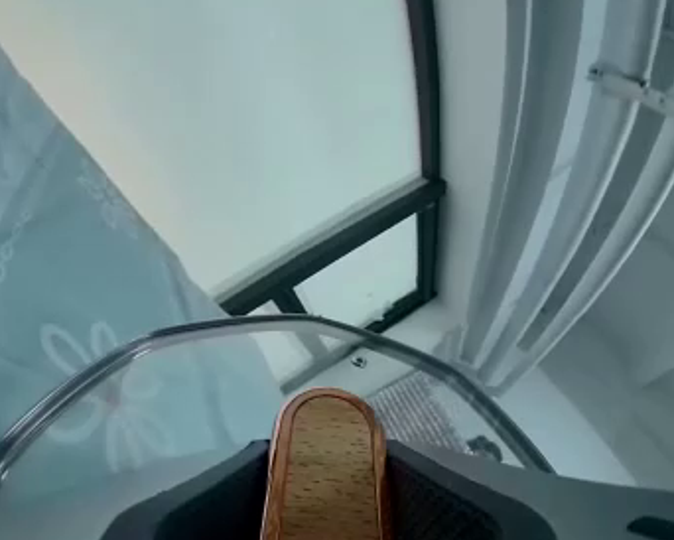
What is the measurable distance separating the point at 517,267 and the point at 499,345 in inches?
32.40

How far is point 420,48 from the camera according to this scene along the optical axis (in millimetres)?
918

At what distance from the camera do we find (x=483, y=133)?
0.98 m

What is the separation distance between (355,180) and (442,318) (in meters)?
1.17

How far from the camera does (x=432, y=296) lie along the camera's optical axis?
1983 millimetres

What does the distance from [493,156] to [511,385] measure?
6.260 ft

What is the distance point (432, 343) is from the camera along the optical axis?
1823mm

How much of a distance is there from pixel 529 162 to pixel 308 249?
0.99 m

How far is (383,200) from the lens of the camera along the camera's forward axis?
130.3cm

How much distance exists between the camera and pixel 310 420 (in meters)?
0.09

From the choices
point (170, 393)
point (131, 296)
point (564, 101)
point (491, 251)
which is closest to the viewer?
point (170, 393)

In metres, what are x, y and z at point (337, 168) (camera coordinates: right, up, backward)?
(0.005, 0.389, -1.114)

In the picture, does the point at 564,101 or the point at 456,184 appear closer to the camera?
the point at 564,101

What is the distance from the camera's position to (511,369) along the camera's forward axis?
2.00 m

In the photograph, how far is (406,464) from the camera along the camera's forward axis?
0.08 meters

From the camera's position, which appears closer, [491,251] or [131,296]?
[131,296]

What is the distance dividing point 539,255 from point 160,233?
5.290 ft

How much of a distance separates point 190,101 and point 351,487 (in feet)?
3.06

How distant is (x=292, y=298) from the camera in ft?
4.28

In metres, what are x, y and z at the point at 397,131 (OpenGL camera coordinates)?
(0.241, 0.560, -1.139)

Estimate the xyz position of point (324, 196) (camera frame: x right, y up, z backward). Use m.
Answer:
(-0.049, 0.292, -1.157)

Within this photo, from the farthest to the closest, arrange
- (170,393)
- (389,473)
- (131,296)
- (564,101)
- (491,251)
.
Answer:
(491,251) > (564,101) > (131,296) > (170,393) > (389,473)

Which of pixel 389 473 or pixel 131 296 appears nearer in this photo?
pixel 389 473
